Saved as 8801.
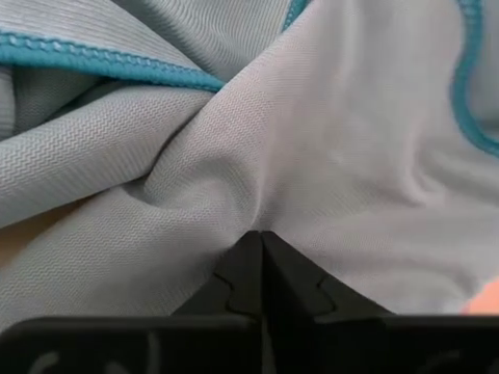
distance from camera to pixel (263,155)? About 0.101 m.
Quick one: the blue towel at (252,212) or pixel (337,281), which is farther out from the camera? The blue towel at (252,212).
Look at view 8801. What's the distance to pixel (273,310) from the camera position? About 0.085 m.
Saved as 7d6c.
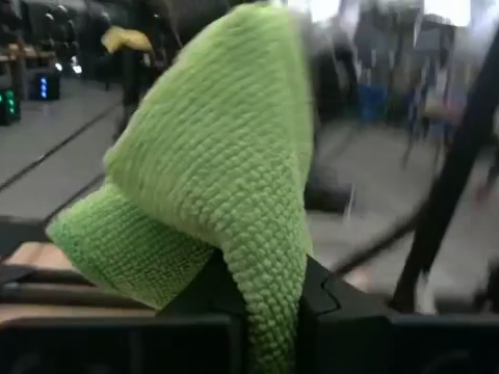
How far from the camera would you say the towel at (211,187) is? About 0.078 m.
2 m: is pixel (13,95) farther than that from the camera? Yes.
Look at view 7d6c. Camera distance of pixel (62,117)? About 4.409 m.
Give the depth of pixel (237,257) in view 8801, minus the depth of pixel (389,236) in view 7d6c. -0.514 m.
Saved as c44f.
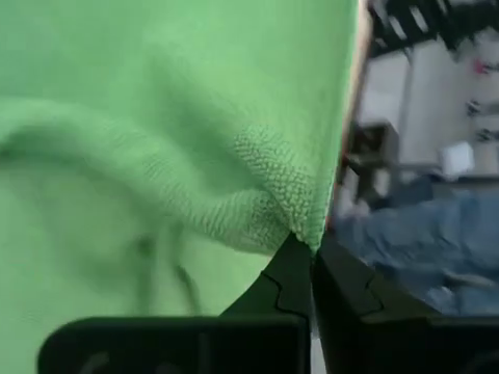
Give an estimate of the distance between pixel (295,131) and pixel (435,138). About 3.165 m.
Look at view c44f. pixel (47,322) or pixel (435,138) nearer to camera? Pixel (47,322).
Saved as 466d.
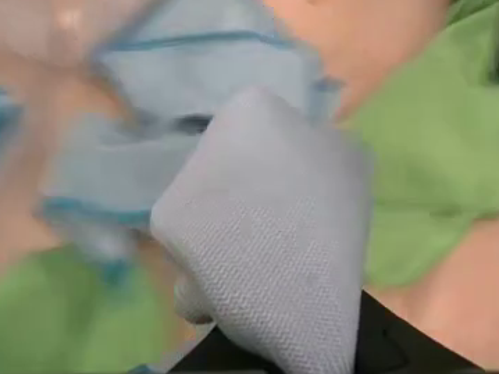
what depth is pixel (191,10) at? About 0.360 m.
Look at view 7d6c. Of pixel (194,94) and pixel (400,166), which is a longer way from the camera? Pixel (400,166).
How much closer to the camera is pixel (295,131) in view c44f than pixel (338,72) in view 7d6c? 0.108 m.
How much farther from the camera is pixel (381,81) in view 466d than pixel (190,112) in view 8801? 0.319 m.
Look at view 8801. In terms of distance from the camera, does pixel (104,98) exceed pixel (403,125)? No.
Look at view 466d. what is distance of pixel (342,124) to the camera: About 0.383 m.
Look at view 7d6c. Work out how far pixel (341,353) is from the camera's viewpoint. About 0.050 m.
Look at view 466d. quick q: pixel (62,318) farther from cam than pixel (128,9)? No.
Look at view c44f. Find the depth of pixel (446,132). About 3.041 m.
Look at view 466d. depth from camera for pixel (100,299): About 0.259 m.
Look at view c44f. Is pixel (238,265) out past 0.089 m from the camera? Yes.
